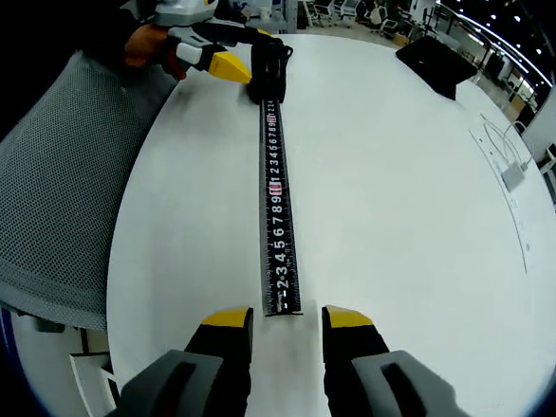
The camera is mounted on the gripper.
From where the picture was taken, the spot at (x=397, y=265) is about 5.9 inches away.
Depth comparison of the spot at (x=191, y=123) and the spot at (x=451, y=190): the farther is the spot at (x=191, y=123).
Looking through the camera, the spot at (x=205, y=152) is about 8.3 inches away.
From the spot at (x=205, y=152) to the spot at (x=300, y=202) it is 4.8 inches.
The camera is separated from the spot at (x=300, y=202) by 7.1 inches.
Going straight from the spot at (x=397, y=265) to the spot at (x=221, y=165) covers 7.7 inches.
Between the spot at (x=376, y=121) and the spot at (x=221, y=165), the one that lies farther from the camera is the spot at (x=376, y=121).
From the spot at (x=376, y=121) to the spot at (x=451, y=190) it is 5.3 inches.
